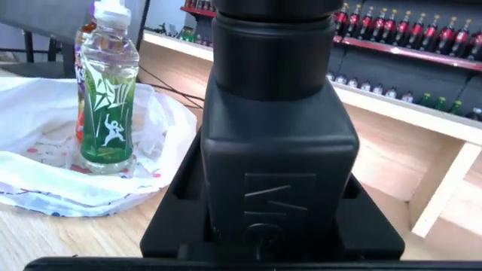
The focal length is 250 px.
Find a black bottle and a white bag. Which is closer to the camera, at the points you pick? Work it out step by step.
Black bottle: at (429, 41), depth ≈ 162.4 cm
White bag: at (47, 187), depth ≈ 26.8 cm
Comparison: 26.8 < 162.4
Closer to the camera: white bag
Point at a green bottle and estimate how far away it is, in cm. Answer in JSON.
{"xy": [440, 104], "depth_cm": 163.4}
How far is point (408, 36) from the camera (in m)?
1.68
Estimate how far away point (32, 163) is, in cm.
27.0
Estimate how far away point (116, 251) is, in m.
0.25
